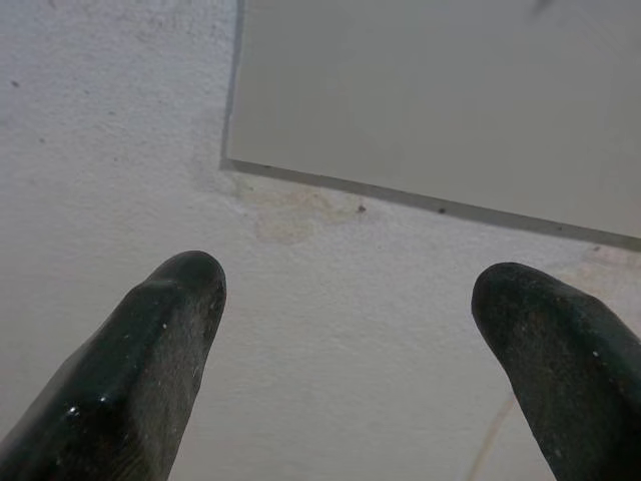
Between point (365, 198) and point (447, 70), the one lying at greater depth is point (365, 198).
From where the picture was taken, point (368, 351) is about 29.4 centimetres away.
Relative to the camera, point (338, 54) is deeper than point (585, 408) by 12.5 centimetres.
The nearer to the camera, of point (193, 346) and point (172, 116), is point (193, 346).
